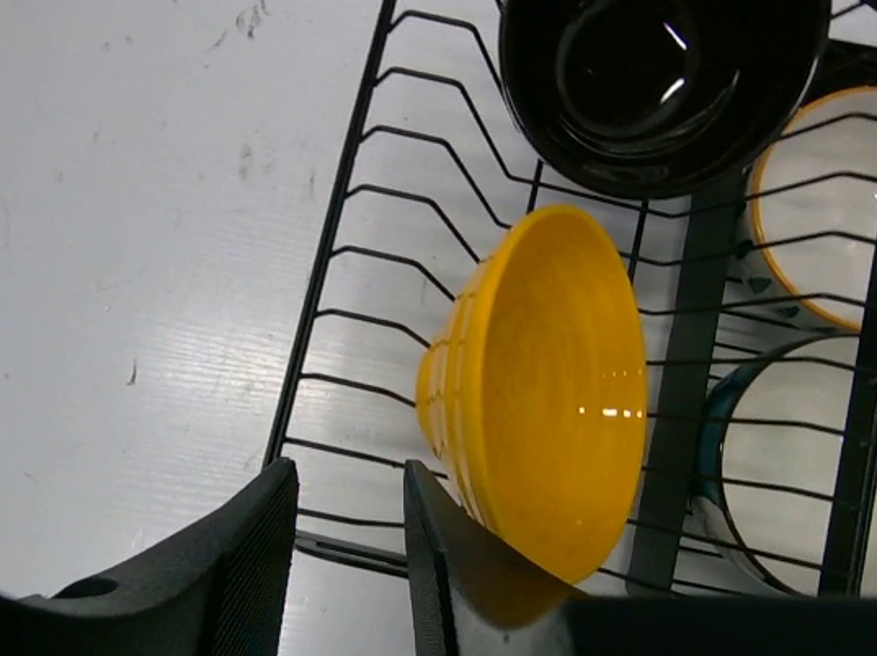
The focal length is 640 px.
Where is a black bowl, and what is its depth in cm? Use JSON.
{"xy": [645, 98], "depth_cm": 26.5}
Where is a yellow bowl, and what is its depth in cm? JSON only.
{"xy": [529, 384], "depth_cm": 23.2}
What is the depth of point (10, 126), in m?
0.363
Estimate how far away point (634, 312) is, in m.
0.253
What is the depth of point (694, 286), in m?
0.310
